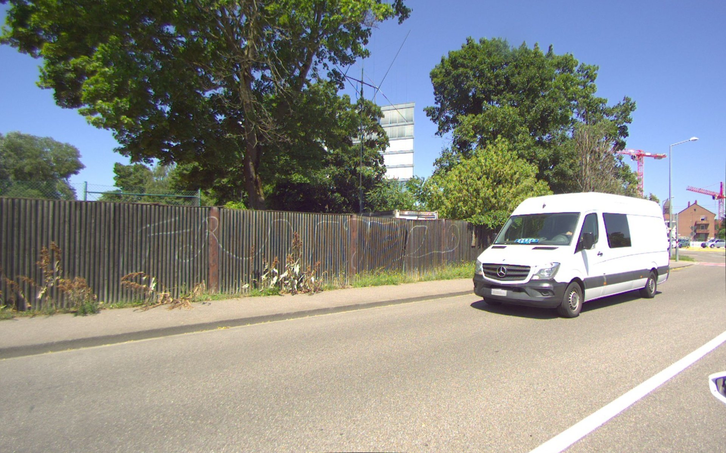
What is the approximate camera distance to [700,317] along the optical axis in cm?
702

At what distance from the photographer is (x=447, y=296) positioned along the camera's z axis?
374 inches

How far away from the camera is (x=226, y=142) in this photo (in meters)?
16.6

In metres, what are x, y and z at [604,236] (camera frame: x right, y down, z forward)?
(5.33, 0.16, 8.30)

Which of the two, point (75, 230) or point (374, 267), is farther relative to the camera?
point (374, 267)

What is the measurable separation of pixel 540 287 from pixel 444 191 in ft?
53.5

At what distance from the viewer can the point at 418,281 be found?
451 inches

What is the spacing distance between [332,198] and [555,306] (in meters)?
22.7

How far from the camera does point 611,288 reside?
8.53 m

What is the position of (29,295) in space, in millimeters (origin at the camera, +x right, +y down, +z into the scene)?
(-6198, 1171, 6860)

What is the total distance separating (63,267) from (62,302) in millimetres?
649

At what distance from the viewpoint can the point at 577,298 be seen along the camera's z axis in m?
7.47

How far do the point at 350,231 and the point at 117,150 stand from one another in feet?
35.6

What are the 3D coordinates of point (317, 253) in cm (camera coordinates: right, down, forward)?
(-136, 67, 1050)

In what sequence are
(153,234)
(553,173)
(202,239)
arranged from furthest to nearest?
(553,173) → (202,239) → (153,234)

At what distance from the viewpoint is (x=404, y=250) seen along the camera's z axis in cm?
1242

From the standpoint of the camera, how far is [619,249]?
874 cm

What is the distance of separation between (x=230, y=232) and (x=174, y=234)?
122 cm

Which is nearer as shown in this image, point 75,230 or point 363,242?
point 75,230

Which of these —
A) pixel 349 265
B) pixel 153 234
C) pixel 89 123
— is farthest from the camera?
pixel 89 123

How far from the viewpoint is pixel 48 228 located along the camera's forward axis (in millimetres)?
7045

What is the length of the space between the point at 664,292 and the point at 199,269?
12.2 m

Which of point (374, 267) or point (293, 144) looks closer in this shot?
point (374, 267)
